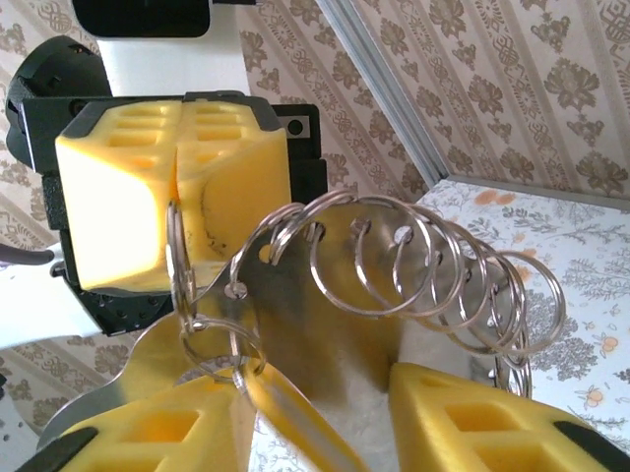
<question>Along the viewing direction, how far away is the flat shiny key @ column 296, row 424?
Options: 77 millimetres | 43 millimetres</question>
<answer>77 millimetres</answer>
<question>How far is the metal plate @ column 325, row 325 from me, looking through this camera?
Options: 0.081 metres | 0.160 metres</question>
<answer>0.081 metres</answer>
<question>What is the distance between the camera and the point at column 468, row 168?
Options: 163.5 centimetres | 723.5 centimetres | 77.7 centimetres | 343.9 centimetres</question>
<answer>77.7 centimetres</answer>
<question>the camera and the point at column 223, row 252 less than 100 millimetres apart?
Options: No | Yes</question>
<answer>Yes</answer>
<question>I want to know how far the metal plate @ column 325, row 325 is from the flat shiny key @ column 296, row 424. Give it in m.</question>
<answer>0.020 metres</answer>
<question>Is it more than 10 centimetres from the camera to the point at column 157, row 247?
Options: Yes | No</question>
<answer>No</answer>
